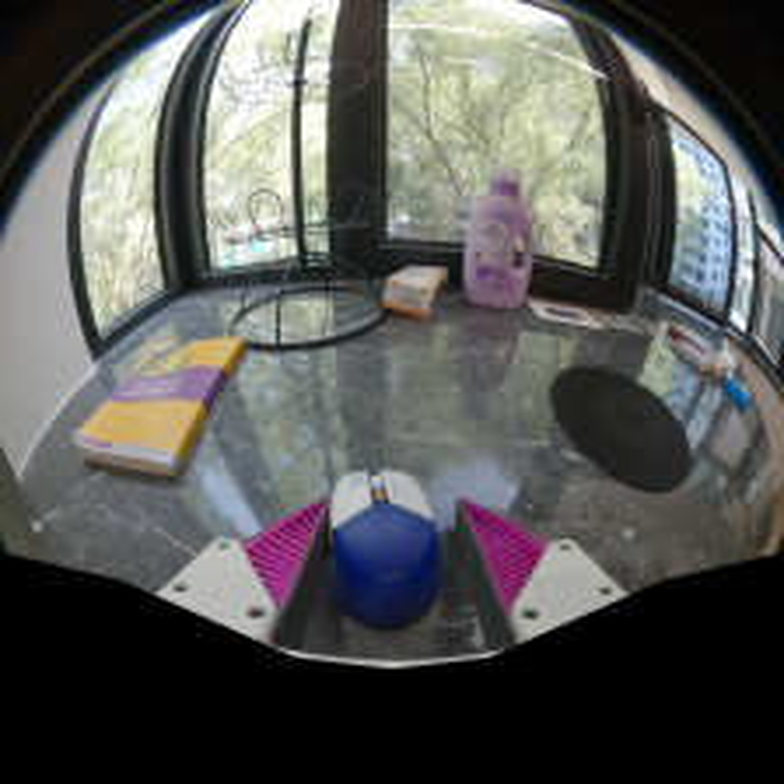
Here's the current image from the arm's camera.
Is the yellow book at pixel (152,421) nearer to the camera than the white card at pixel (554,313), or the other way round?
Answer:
yellow book
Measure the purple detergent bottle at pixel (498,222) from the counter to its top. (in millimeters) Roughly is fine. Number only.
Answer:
247
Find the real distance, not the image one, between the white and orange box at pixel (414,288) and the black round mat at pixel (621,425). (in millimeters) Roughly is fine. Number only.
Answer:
344
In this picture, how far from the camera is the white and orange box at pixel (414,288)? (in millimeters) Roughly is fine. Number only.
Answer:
448
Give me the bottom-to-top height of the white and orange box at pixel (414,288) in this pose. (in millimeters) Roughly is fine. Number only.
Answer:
57
